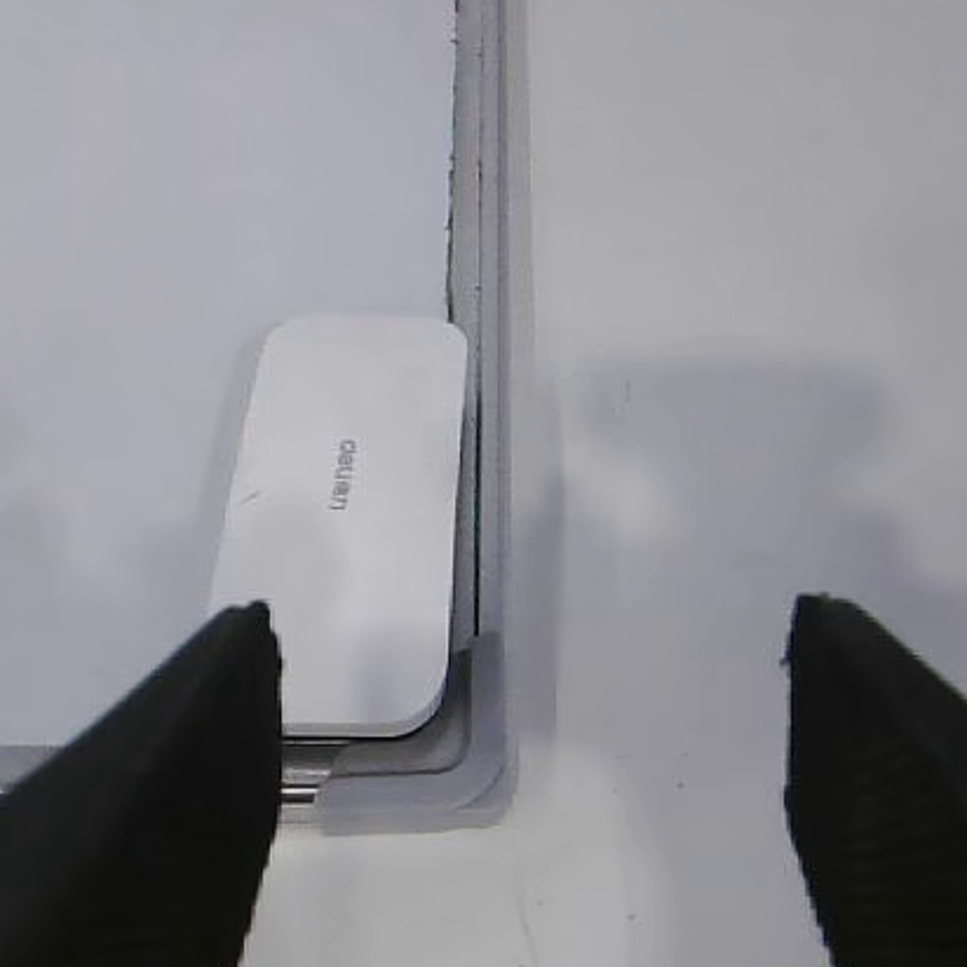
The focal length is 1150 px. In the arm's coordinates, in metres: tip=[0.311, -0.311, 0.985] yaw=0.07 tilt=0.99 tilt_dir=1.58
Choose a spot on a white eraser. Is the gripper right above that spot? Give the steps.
White eraser: pixel (336, 538)
Going straight down, the gripper lands at: (454, 958)
Gap right in the picture ~ -0.033 m
Gap up in the picture ~ 0.095 m
Picture right, in the arm's axes = (cos(yaw), sin(yaw)) = (cos(0.07), sin(0.07)) = (0.998, 0.070)
Picture up, in the arm's axes = (-sin(yaw), cos(yaw)) = (-0.070, 0.998)
Move = gap right * picture right + gap up * picture up = -0.033 * (0.998, 0.070) + 0.095 * (-0.070, 0.998) = (-0.040, 0.092) m
New position = tip + move = (0.311, -0.311) + (-0.040, 0.092) = (0.271, -0.219) m
Distance to move = sqrt((-0.040)**2 + 0.092**2) = 0.100 m
Lined up (within 0.02 m)? 0.100 >= 0.02, so no
